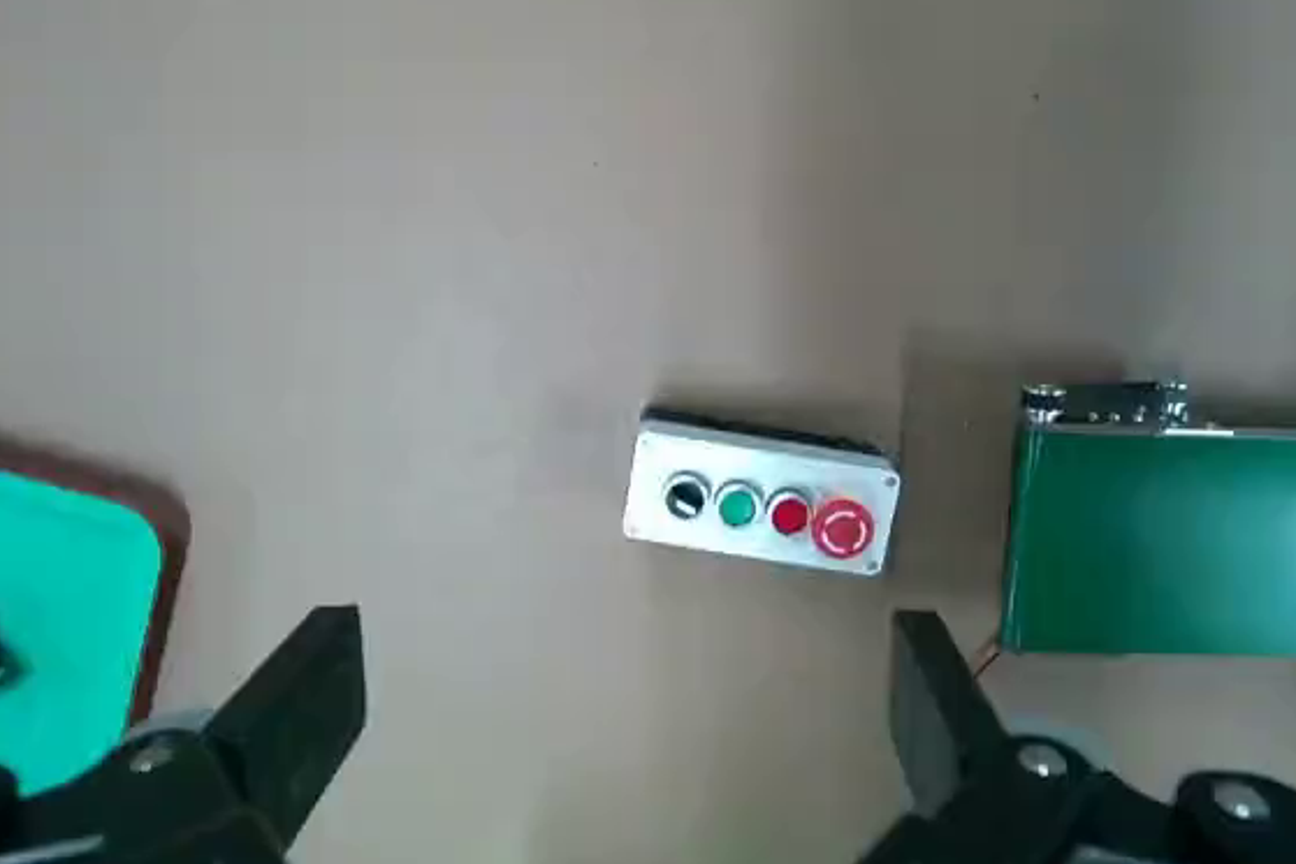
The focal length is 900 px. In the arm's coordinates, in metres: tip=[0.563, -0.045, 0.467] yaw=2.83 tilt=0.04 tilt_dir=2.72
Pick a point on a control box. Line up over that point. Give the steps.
Control box: at (763, 501)
Spot straight below the gripper: (655, 317)
Gap right in the image ≈ 0.068 m
Gap up in the image ≈ -0.109 m
Image right, in the arm's axes = (cos(yaw), sin(yaw)) = (cos(2.83), sin(2.83)) = (-0.952, 0.307)
Image up, in the arm's axes = (-sin(yaw), cos(yaw)) = (-0.307, -0.952)
Move = gap right × image right + gap up × image up = 0.068 × (-0.952, 0.307) + (-0.109) × (-0.307, -0.952) = (-0.031, 0.125) m
Target = tip + move = (0.563, -0.045) + (-0.031, 0.125) = (0.532, 0.080) m
Distance to move = √((-0.031)² + 0.125²) = 0.129 m
Already lined up (within 0.02 m)? 0.129 ≥ 0.02, so no
